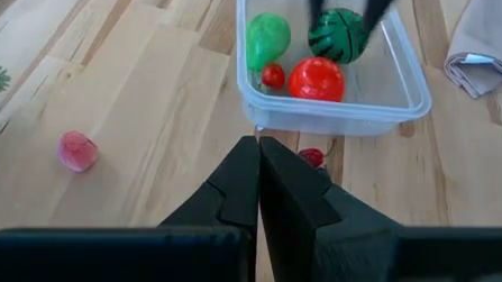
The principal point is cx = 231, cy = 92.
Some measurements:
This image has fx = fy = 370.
Relative to the camera, where is the striped melon ball? Axes are x forward, y left, z up; units are mm.
Answer: (367, -107, 60)
